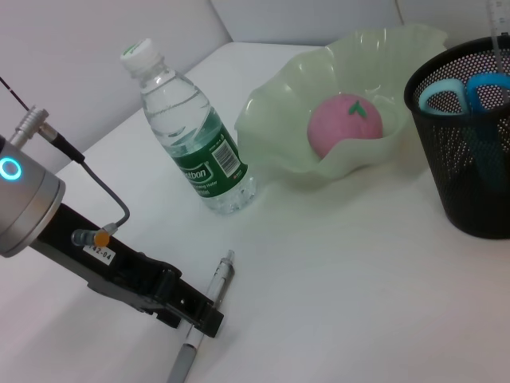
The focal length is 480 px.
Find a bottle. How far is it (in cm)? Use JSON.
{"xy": [186, 125], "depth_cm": 42.3}
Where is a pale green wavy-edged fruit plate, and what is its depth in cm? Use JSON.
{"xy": [370, 64], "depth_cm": 51.4}
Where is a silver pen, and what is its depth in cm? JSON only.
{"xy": [224, 274], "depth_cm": 40.7}
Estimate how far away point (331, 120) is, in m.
0.419
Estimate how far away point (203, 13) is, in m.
0.860
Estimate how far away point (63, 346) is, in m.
0.449
